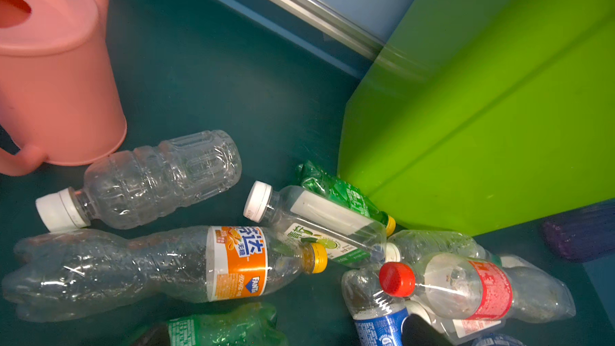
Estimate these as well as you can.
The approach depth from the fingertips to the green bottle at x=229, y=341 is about 44 mm.
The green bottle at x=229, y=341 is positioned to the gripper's left.
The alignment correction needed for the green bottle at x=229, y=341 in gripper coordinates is 37 mm left and 75 mm down.
